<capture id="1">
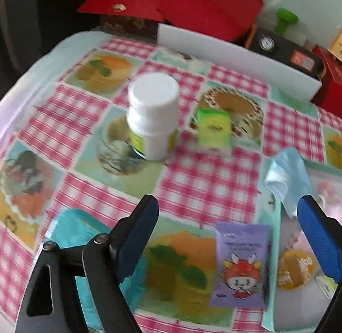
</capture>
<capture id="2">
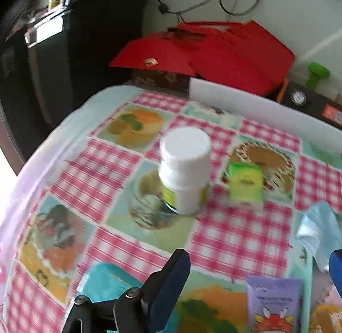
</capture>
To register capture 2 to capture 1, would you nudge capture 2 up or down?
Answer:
up
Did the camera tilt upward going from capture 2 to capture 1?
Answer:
no
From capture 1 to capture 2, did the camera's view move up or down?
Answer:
up
